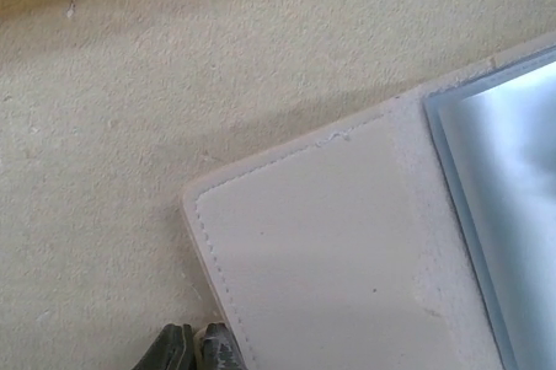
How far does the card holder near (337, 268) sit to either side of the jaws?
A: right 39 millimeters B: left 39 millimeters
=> A
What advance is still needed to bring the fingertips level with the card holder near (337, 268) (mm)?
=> 14 millimeters
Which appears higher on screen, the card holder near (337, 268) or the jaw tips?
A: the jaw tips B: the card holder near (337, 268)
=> B
